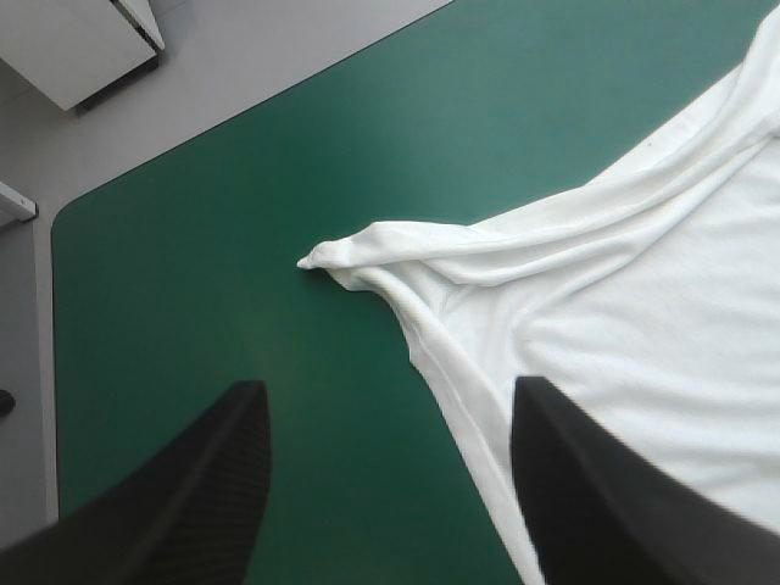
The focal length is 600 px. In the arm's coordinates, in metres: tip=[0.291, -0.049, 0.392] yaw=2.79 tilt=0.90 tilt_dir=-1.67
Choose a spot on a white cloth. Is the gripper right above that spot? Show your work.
White cloth: pixel (627, 287)
Where the gripper would land: (541, 533)
Offset right in the image ~ 0.084 m
Offset up in the image ~ 0.158 m
Image right, in the arm's axes = (cos(yaw), sin(yaw)) = (cos(2.79), sin(2.79)) = (-0.939, 0.344)
Image up, in the arm's axes = (-sin(yaw), cos(yaw)) = (-0.344, -0.939)
Move = offset right * image right + offset up * image up = 0.084 * (-0.939, 0.344) + 0.158 * (-0.344, -0.939) = (-0.133, -0.119) m
Goal = tip + move = (0.291, -0.049) + (-0.133, -0.119) = (0.158, -0.168) m
Length of the move = sqrt((-0.133)**2 + (-0.119)**2) = 0.178 m
Lined up (within 0.02 m)? 0.178 >= 0.02, so no
